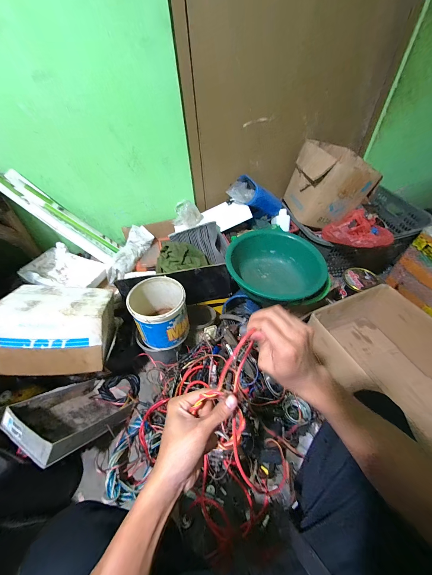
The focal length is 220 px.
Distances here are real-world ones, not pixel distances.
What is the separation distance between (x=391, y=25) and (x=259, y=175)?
632 mm

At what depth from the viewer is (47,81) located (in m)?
0.669

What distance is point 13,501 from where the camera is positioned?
50.9 cm

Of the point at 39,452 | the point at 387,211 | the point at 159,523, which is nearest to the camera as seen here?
the point at 159,523

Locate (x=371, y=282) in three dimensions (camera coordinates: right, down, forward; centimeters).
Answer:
(65.5, -2.0, 93.2)

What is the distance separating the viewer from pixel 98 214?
946 millimetres

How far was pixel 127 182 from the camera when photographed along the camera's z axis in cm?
90.1

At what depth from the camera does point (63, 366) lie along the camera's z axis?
0.625 m

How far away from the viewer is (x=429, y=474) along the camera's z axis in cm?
26.1

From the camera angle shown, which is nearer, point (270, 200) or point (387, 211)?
point (270, 200)

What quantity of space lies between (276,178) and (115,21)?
0.744 metres

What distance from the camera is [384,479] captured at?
28.0 cm

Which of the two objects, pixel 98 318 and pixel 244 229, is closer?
pixel 98 318

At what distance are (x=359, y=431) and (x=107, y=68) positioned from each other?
1.076m

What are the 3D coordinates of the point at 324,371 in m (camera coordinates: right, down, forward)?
(0.153, 0.119, 0.313)

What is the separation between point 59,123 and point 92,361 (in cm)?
78.3

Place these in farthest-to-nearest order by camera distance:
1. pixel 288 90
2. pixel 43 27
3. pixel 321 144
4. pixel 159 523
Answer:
pixel 321 144 > pixel 288 90 > pixel 43 27 > pixel 159 523

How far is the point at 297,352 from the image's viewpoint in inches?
10.77

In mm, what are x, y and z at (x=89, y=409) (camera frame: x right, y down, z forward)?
(-433, 420, 759)

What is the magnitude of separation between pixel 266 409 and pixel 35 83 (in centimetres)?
122.1

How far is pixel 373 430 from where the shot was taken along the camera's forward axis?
0.946ft

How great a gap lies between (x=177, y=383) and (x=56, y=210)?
75.9 cm

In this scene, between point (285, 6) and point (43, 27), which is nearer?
point (43, 27)
